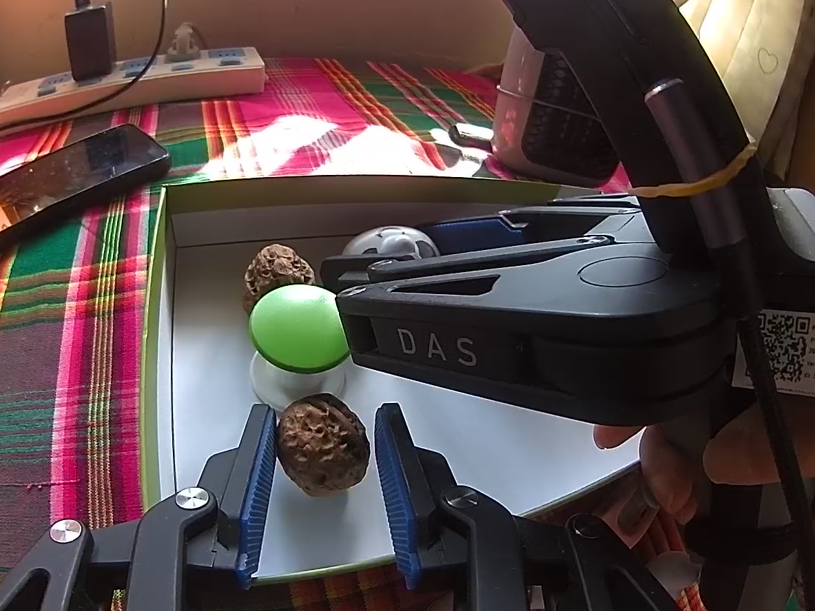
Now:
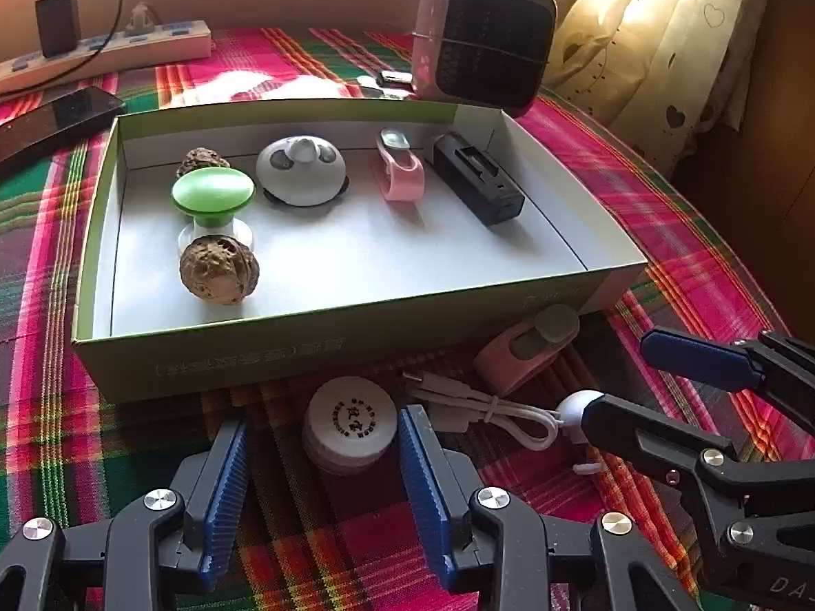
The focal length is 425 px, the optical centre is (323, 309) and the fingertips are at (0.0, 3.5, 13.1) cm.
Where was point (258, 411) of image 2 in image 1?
[350, 603]
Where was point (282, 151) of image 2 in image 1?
[374, 251]
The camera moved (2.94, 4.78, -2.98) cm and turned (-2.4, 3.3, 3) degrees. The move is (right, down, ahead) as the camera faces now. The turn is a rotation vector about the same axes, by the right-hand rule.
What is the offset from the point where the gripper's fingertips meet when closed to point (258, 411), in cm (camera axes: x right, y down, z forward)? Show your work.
Same point in image 1: (350, 603)
Lens distortion: too large to triangulate
Estimated depth ~ 13.7 cm
Right of the camera = (x - centre x) * depth / focal length = (258 - 323) * 13.7 / 425 = -2.1 cm
Down from the camera = (y - centre y) * depth / focal length = (411 - 309) * 13.7 / 425 = 3.3 cm
Offset = (right, down, depth) - fingertips = (-2.1, 3.3, 13.7) - (0.0, 3.5, 13.1) = (-2.1, -0.2, 0.6) cm
Between the fingers? maybe
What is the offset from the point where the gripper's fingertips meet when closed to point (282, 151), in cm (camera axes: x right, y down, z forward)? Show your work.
Same point in image 1: (374, 251)
Lens distortion: too large to triangulate
Estimated depth ~ 19.9 cm
Right of the camera ~ -2.0 cm
Down from the camera ~ -7.8 cm
Offset = (right, down, depth) - fingertips = (-2.0, -7.8, 19.9) - (0.0, 3.5, 13.1) = (-2.0, -11.3, 6.8) cm
Between the fingers? no
